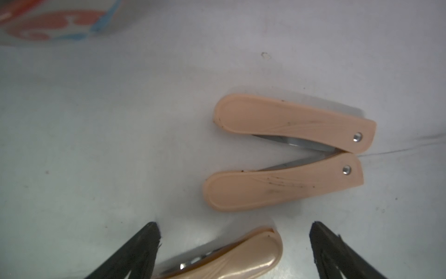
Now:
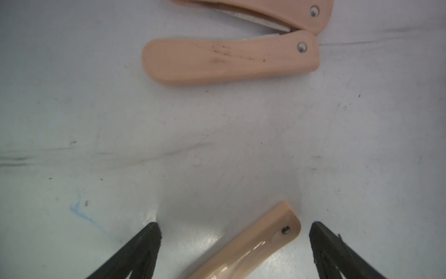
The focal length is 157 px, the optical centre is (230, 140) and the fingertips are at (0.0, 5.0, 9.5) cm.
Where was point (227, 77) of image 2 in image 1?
[280, 202]
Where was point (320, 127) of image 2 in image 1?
[360, 229]
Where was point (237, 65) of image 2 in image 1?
[289, 193]
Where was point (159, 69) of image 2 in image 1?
[220, 202]
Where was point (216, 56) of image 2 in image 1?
[271, 187]
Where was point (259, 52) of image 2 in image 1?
[309, 179]
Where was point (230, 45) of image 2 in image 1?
[282, 175]
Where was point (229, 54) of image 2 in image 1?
[282, 185]
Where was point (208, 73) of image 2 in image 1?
[263, 202]
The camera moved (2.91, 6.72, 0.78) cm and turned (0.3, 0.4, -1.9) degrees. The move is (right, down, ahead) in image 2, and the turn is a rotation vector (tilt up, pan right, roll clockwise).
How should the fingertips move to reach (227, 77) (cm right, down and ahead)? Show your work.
Same point in image 1: (280, 202)
Lens distortion: small
Without the rotation = (280, 202) rotated by (-0.3, -0.4, 1.9) degrees = (277, 204)
Shift in y = 204 - 77 = 127 px
Pixels from centre = 204 - 140 = 64 px
Depth = (focal length * move down - pixels from centre * move ahead) / shift = (157 * 6.72 - 64 * 0.78) / 127 = (1055.04 - 49.92) / 127 = 1005.12 / 127 = 7.9 cm
Right of the camera: about -0.1 cm
Down from the camera: about -3.0 cm
From the fingertips = (right, down, depth) - fingertips = (-0.1, -3.0, 7.9) - (0.0, 5.0, 9.5) = (-0.1, -8.0, -1.6) cm
Between the fingers? no
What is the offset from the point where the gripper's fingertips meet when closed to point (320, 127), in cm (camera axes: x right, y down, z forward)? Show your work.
Same point in image 1: (360, 229)
Lens distortion: small
Without the rotation = (360, 229) rotated by (-0.3, -0.4, 1.9) degrees = (356, 234)
Shift in y = 234 - 127 = 107 px
Pixels from centre = 234 - 140 = 94 px
Depth = (focal length * move down - pixels from centre * move ahead) / shift = (157 * 6.72 - 94 * 0.78) / 107 = (1055.04 - 73.32) / 107 = 981.72 / 107 = 9.2 cm
Right of the camera = (x - centre x) * depth / focal length = (320 - 230) * 9.2 / 157 = 5.3 cm
Down from the camera = (y - centre y) * depth / focal length = (127 - 140) * 9.2 / 157 = -0.8 cm
From the fingertips = (right, down, depth) - fingertips = (5.3, -0.8, 9.2) - (0.0, 5.0, 9.5) = (5.3, -5.8, -0.3) cm
Between the fingers? no
